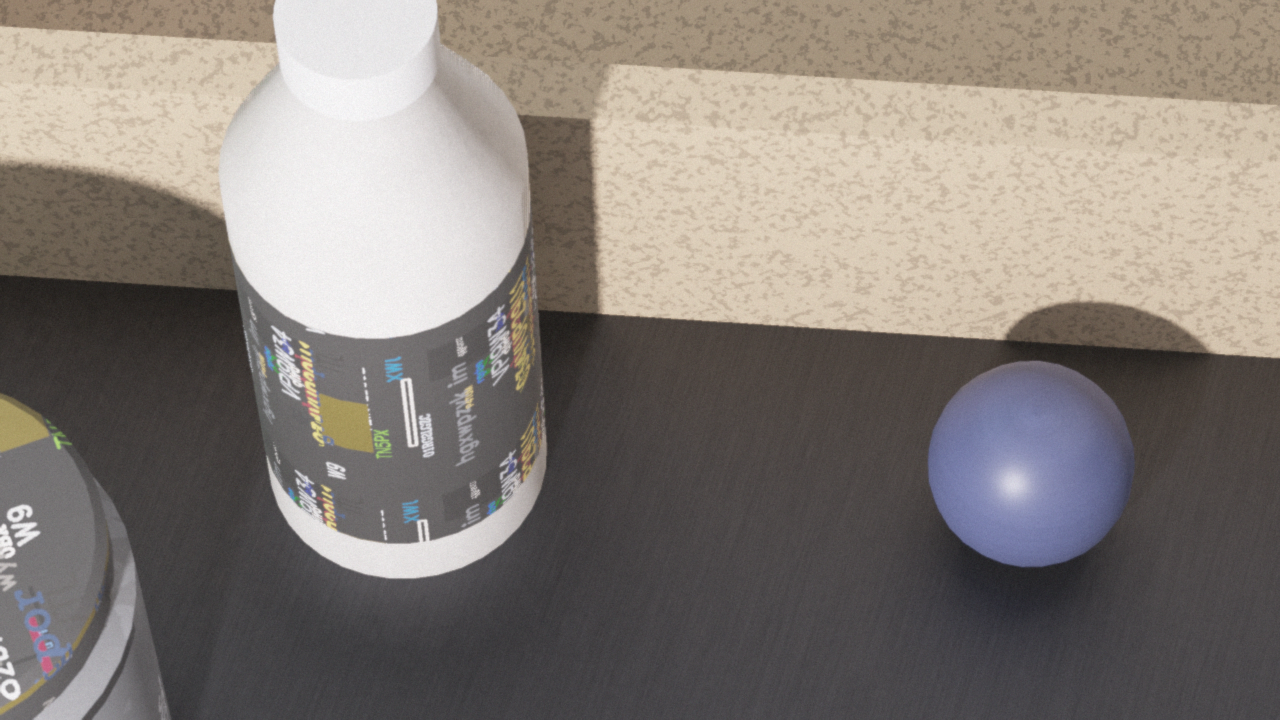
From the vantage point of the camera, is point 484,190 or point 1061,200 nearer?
point 484,190

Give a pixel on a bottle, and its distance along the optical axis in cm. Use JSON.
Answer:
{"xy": [387, 289], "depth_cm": 84.1}

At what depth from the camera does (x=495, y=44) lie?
1.005m

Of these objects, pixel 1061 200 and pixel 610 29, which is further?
pixel 610 29

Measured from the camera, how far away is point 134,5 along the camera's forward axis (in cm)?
101.2

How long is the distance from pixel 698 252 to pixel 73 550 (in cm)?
17.8

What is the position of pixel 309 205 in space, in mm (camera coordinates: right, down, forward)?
(-62, -29, 834)

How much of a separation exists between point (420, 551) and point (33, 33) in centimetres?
13.4

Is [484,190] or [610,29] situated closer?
[484,190]

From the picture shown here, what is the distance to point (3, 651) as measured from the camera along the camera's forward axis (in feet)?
2.677

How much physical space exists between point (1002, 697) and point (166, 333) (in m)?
0.200

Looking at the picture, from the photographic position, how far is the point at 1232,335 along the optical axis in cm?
95.6

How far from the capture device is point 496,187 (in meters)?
0.845

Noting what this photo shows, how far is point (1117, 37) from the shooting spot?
1.003 m

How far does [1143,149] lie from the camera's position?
0.901m

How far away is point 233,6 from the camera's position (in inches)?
39.81

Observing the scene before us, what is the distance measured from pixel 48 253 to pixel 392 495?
0.112m

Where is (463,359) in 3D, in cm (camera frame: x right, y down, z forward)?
(-3.5, 0.0, 87.0)
